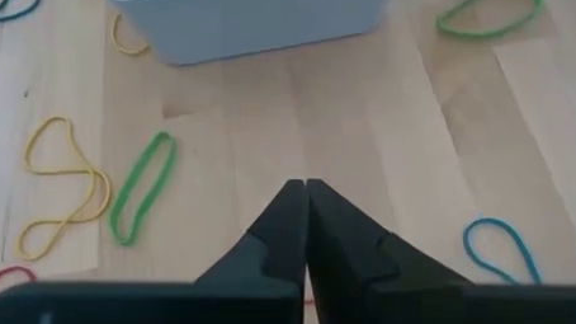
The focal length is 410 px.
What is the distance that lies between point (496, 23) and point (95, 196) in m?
0.304

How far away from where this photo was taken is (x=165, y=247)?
10.09 inches

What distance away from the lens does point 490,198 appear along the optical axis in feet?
0.833

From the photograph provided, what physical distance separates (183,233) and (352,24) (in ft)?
0.592

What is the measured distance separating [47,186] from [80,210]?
0.108 ft

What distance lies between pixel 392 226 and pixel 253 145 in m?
0.102

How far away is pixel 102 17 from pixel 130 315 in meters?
0.351

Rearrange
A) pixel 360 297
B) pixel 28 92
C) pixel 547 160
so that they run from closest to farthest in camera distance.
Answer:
1. pixel 360 297
2. pixel 547 160
3. pixel 28 92

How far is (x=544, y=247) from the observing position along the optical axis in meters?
0.242

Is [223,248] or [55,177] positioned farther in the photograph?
[55,177]

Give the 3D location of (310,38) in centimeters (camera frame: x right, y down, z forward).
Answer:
(1.5, -8.8, 29.3)

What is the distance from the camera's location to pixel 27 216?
0.879ft

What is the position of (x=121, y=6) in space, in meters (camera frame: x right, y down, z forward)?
(-0.099, -0.091, 0.231)

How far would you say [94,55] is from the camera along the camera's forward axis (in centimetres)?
31.3

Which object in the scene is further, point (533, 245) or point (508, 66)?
point (508, 66)

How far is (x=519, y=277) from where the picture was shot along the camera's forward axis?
0.238m

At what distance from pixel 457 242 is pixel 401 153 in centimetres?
6.1

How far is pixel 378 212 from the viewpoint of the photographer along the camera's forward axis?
10.06 inches

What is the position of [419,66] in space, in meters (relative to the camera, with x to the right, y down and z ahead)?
(0.090, -0.066, 0.289)

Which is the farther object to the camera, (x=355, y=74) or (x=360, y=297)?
(x=355, y=74)

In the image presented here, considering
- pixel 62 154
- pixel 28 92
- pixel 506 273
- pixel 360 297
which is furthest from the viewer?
pixel 28 92

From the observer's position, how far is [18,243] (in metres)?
0.262

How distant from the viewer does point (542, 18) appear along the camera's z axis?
0.969 ft
